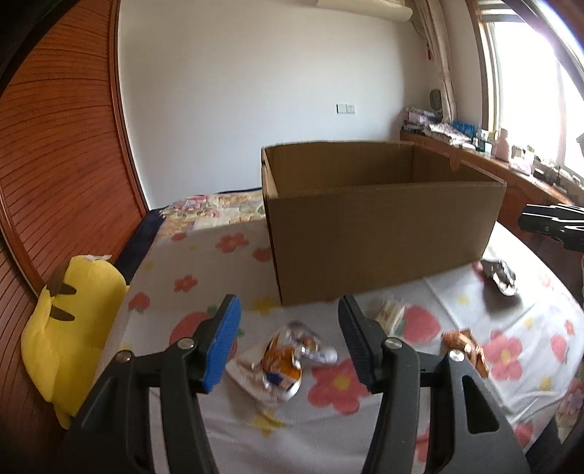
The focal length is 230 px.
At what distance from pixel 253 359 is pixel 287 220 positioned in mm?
122

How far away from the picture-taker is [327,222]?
171mm

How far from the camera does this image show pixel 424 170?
1.152ft

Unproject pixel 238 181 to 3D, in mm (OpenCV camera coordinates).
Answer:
(-459, -535, 1900)

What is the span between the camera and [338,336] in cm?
18.8

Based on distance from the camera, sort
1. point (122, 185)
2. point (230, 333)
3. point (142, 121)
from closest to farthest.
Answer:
point (230, 333)
point (122, 185)
point (142, 121)

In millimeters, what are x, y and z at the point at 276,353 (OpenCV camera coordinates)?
(-11, 90, 165)

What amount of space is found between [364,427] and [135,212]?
107.4cm

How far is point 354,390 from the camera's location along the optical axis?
142mm

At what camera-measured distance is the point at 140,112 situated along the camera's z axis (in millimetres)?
1362

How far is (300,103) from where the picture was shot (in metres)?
1.602

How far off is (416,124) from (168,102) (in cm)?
214.9

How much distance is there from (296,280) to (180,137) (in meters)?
1.898

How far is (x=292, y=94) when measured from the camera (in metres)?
1.545

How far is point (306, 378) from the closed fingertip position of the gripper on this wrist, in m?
0.080

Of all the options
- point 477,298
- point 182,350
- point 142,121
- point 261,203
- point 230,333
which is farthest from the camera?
point 142,121

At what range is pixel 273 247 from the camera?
0.594 ft

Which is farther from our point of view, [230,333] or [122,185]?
[122,185]

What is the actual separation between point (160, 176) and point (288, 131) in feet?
3.953

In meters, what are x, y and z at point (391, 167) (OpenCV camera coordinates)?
(0.195, -0.142, 0.384)

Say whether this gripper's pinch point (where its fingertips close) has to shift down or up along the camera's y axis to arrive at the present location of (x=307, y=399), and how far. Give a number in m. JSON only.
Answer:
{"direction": "down", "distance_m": 0.085}

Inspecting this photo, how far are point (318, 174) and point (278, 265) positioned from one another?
24.1 cm

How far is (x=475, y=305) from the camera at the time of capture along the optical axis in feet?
0.604

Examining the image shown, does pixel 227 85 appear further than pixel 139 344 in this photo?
Yes

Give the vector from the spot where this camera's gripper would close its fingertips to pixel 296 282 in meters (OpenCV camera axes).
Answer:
(0.007, 0.002, 0.074)

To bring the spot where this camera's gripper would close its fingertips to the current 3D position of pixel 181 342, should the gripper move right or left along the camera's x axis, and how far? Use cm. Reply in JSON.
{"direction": "left", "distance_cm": 4.1}

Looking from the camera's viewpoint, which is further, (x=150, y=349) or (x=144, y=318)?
(x=144, y=318)
